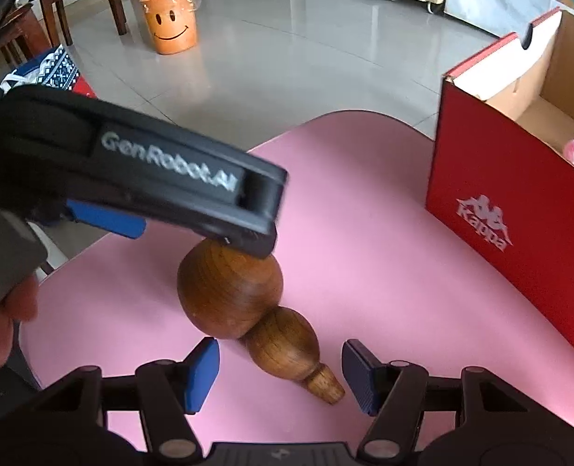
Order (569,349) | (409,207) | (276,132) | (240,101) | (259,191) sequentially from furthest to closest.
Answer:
(240,101), (276,132), (409,207), (569,349), (259,191)

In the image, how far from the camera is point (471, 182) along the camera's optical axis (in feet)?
0.588

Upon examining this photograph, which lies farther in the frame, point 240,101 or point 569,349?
point 240,101

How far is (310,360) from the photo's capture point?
149mm

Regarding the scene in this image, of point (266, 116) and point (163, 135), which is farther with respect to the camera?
point (266, 116)

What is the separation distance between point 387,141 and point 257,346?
0.220 meters

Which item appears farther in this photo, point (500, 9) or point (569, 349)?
point (500, 9)

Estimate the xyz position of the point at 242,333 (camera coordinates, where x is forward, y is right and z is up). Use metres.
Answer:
(0.155, -0.021, -0.046)

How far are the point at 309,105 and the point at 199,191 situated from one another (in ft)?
2.544

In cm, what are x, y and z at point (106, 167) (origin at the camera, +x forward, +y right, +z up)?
(6.9, -4.0, 1.5)

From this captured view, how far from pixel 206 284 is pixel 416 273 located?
0.439 ft

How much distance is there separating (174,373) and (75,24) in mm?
2940

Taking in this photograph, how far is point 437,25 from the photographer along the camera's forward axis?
119.5 cm

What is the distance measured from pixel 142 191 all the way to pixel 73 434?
0.054 metres

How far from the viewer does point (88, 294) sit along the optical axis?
0.216m

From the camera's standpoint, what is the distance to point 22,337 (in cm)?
19.7

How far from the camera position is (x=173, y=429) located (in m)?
0.058

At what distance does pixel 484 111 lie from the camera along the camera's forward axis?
0.453 ft

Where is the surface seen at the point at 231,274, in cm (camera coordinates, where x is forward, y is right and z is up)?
(14.3, -2.3, -1.7)

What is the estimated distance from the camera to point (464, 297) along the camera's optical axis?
0.195 meters

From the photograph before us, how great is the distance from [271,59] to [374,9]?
73.8cm

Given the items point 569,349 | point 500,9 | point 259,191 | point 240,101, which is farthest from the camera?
point 500,9

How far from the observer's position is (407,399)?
0.071m
